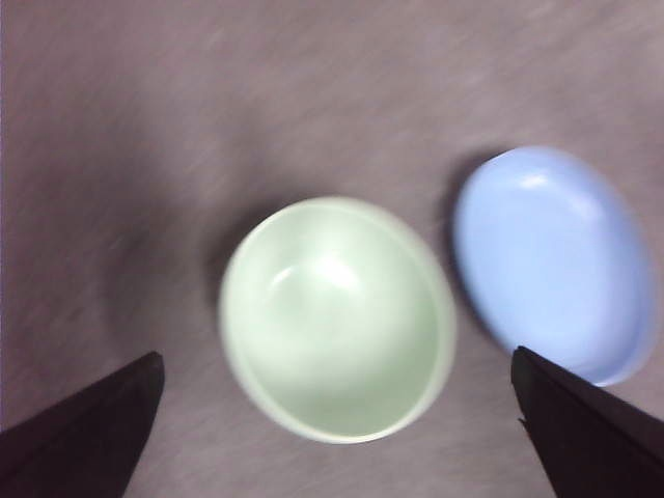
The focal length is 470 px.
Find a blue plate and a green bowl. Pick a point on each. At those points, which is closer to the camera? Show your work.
Blue plate: pixel (556, 269), depth: about 40.2 cm
Green bowl: pixel (337, 308), depth: about 32.2 cm
Compare the depths: 32.2 < 40.2
Closer to the camera: green bowl
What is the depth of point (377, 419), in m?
0.272
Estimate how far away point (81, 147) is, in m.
0.295
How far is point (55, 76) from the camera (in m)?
0.303
